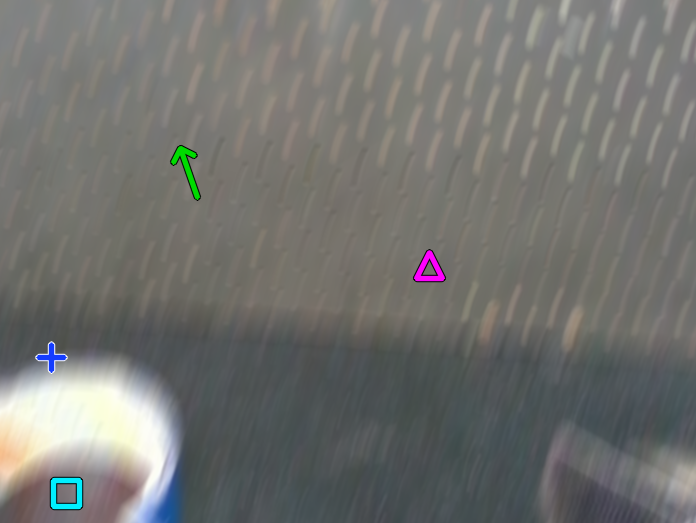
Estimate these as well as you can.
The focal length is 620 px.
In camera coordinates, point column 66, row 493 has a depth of 10.0 inches.
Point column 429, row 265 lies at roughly 14.5 inches from the camera.
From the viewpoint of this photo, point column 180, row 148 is 12.8 inches away.
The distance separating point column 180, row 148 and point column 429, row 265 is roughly 6.2 inches.
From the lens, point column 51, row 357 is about 12.8 inches away.
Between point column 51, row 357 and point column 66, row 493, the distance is 3.8 inches.
